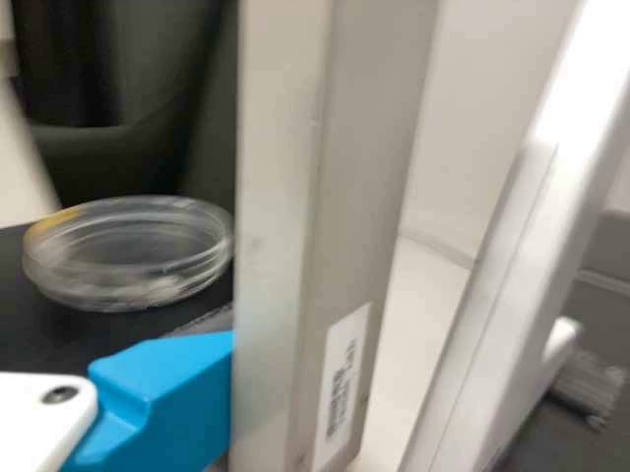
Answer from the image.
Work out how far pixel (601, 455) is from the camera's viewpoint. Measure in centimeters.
It's about 16.7 cm away.
